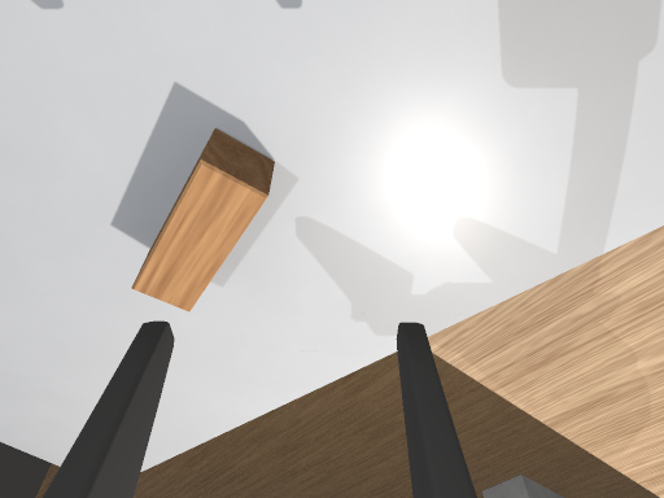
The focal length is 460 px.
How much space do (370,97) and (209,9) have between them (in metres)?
0.061

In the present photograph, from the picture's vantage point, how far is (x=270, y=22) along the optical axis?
0.494 ft

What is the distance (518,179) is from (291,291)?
11.5cm

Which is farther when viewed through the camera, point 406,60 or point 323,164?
point 323,164

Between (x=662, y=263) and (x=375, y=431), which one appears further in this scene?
(x=375, y=431)

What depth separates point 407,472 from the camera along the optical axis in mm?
2195

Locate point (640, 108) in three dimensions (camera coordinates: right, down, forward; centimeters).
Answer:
(11.3, -5.2, 17.0)

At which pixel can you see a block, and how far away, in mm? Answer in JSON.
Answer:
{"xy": [205, 221], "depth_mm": 167}

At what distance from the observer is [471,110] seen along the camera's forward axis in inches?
6.68

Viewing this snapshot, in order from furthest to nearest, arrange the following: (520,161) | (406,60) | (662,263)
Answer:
1. (662,263)
2. (520,161)
3. (406,60)

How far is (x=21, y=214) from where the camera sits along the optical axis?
0.647 ft

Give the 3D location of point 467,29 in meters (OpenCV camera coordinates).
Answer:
(0.045, -0.073, 0.152)

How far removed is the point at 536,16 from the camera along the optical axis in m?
0.150

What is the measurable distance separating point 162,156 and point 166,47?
0.042 m

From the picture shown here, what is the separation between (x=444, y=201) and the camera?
19.4 centimetres

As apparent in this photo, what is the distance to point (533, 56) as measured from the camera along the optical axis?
6.21 inches

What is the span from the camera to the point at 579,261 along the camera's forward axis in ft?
0.708

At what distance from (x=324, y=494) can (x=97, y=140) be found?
2515mm
